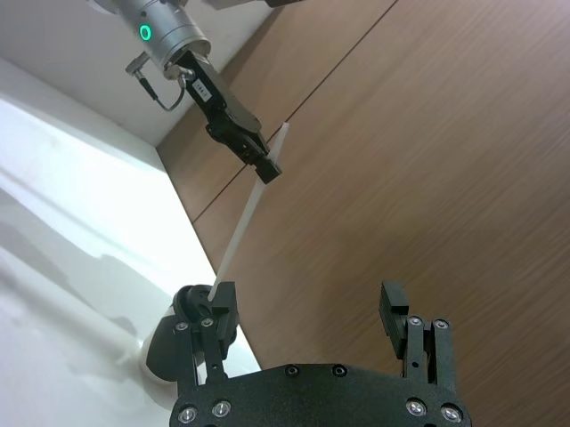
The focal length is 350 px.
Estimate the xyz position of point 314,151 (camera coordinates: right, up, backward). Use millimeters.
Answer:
(55, 122, -688)

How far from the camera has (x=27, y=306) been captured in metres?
0.360

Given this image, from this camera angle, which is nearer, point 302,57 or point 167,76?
point 167,76

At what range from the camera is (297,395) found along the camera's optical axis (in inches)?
4.18

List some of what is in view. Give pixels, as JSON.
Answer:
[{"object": "cup", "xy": [170, 348]}]

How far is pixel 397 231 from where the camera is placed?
53.8cm

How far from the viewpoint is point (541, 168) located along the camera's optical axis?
45.4cm

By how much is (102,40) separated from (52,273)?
664 mm

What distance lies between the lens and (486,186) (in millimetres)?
485

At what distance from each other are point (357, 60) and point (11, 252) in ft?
2.127

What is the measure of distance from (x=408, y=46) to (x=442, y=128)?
0.636ft

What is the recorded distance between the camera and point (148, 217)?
0.689 m

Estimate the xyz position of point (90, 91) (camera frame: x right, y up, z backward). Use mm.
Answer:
(-506, 317, -895)

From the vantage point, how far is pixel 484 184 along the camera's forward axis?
488 mm

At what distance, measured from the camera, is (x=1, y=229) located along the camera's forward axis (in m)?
0.412

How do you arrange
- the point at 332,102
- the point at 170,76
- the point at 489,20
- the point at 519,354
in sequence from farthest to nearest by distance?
the point at 332,102 → the point at 489,20 → the point at 519,354 → the point at 170,76

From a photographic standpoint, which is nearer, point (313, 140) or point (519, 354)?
point (519, 354)

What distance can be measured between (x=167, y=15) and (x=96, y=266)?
0.338 metres
